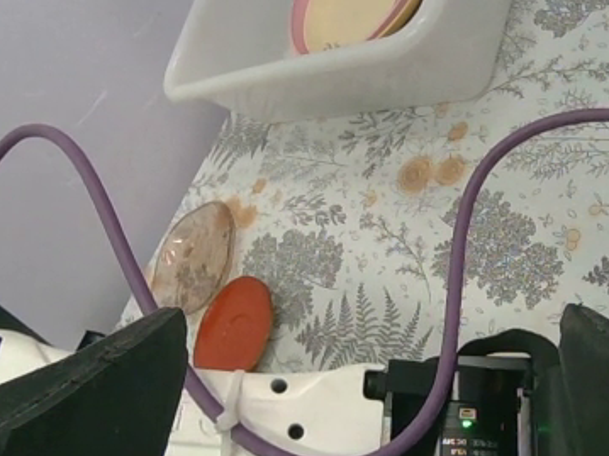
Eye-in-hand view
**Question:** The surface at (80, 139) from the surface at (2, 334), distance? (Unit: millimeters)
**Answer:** Roughly 586mm.

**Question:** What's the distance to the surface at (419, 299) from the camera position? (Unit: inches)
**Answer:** Roughly 21in.

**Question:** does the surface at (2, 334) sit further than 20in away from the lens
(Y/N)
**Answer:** N.

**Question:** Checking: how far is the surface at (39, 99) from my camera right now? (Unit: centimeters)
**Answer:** Roughly 81cm.

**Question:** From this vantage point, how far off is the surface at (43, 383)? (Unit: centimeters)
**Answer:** Roughly 10cm.

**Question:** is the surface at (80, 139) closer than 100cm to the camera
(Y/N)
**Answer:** Y.

